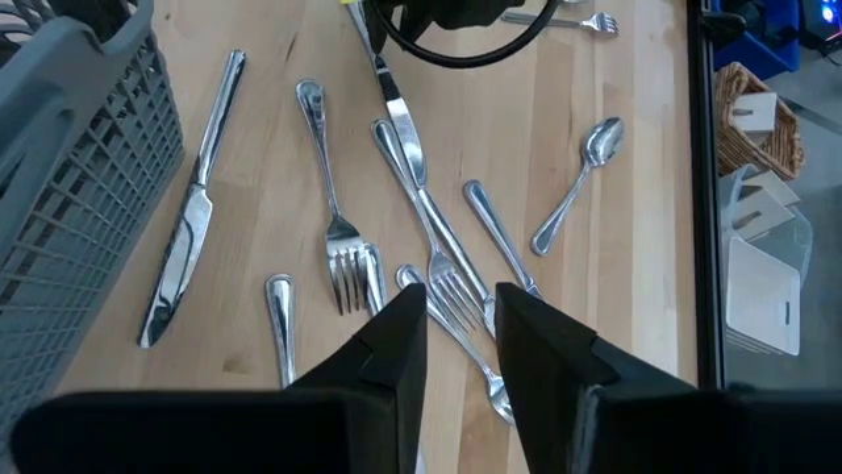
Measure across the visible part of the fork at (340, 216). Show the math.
Physical span ≈ 18.5 cm
Edge pixels: (315, 81), (357, 309)
Span in pixels = √((357 − 315)² + (309 − 81)²) = 232 px
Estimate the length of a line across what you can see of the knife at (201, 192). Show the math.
Physical span ≈ 21.5 cm
Edge pixels: (153, 343), (245, 59)
Span in pixels = √((245 − 153)² + (343 − 59)²) = 299 px
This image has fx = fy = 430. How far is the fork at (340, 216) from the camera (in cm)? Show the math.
Distance from the camera = focal length × physical span / span in pixels = 430 × 18.5 / 232 = 34.3 cm
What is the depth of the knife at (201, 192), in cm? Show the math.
Distance from the camera = focal length × physical span / span in pixels = 430 × 21.5 / 299 = 30.9 cm
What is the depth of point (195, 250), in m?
0.292
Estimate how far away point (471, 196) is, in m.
0.386
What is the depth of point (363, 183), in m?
0.351
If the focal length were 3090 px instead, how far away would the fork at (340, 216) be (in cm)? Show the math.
Distance from the camera = focal length × physical span / span in pixels = 3090 × 18.5 / 232 = 246.4 cm
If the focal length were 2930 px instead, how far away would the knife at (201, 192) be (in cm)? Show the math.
Distance from the camera = focal length × physical span / span in pixels = 2930 × 21.5 / 299 = 210.7 cm
